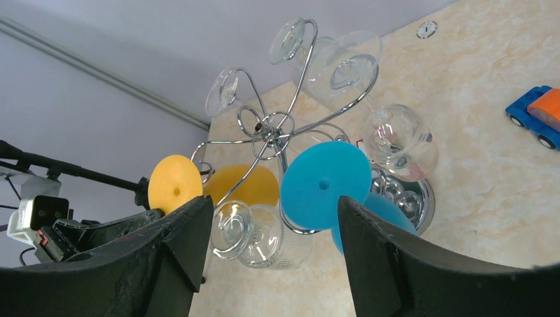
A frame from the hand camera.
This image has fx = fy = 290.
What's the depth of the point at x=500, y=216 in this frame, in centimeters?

40.7

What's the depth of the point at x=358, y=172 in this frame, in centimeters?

20.8

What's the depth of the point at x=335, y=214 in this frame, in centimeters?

20.1

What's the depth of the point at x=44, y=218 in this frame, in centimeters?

32.2

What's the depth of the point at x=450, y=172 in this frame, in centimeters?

47.2

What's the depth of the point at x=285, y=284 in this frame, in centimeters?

61.4

